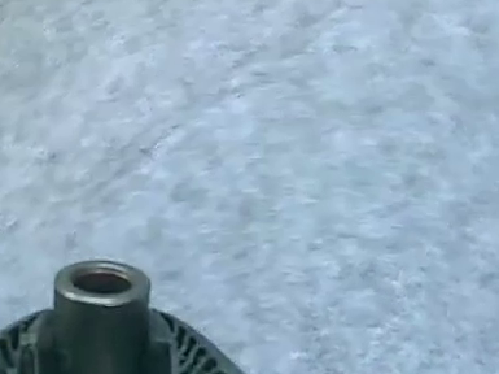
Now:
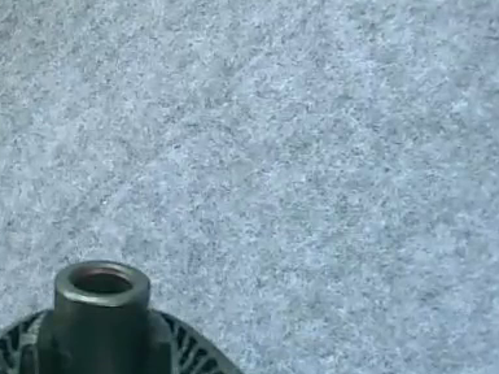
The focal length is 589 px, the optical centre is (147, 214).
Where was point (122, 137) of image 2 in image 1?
[182, 79]
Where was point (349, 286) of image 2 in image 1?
[407, 259]
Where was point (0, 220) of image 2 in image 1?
[44, 151]
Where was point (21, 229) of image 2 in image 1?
[65, 163]
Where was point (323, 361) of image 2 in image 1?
[369, 332]
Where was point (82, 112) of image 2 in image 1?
[140, 47]
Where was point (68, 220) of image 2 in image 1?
[115, 159]
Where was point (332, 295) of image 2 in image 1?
[387, 266]
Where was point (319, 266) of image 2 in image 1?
[378, 236]
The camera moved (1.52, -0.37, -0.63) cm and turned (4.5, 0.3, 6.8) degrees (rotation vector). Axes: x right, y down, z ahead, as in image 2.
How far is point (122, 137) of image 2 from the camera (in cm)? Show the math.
In image 1: (182, 79)
Lens distortion: small
With the camera's turn undone = (182, 79) rotated by (-4.5, -0.3, -6.8) degrees = (165, 124)
Shift in x = 165 - 122 = 43 px
Pixels from centre = 165 - 147 = 18 px
Depth = (focal length * move right - pixels from centre * move ahead) / shift = (589 * 1.52 - 18 * (-0.63)) / 43 = (895.28 - (-11.34)) / 43 = 906.62 / 43 = 21.1 cm
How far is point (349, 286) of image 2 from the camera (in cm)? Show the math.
In image 1: (407, 259)
Lens distortion: small
With the camera's turn undone = (407, 259) rotated by (-4.5, -0.3, -6.8) degrees = (411, 274)
Shift in x = 411 - 349 = 62 px
Pixels from centre = 411 - 147 = 264 px
Depth = (focal length * move right - pixels from centre * move ahead) / shift = (589 * 1.52 - 264 * (-0.63)) / 62 = (895.28 - (-166.32)) / 62 = 1061.6 / 62 = 17.1 cm
